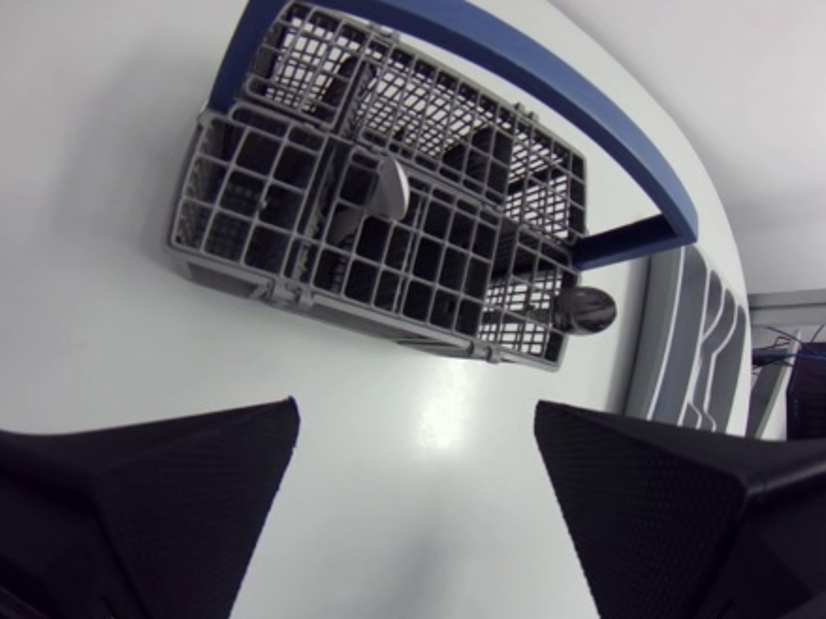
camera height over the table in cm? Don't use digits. Twenty-nine centimetres
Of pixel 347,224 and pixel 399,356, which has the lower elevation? Pixel 399,356
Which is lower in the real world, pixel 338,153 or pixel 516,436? Pixel 516,436
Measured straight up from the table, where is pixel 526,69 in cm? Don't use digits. Twenty-two centimetres
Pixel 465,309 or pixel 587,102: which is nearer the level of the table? Pixel 465,309
